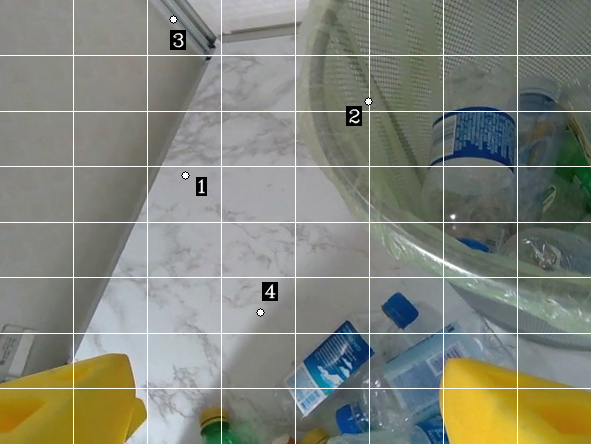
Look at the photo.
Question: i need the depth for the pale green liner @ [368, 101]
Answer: 10.5 inches

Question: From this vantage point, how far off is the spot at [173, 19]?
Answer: 30.3 inches

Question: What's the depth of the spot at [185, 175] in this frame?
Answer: 26.4 inches

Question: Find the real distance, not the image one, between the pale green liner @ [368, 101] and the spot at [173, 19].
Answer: 25.7 inches

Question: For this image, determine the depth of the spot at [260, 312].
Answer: 19.9 inches

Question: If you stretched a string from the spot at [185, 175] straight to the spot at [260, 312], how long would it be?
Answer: 11.2 inches

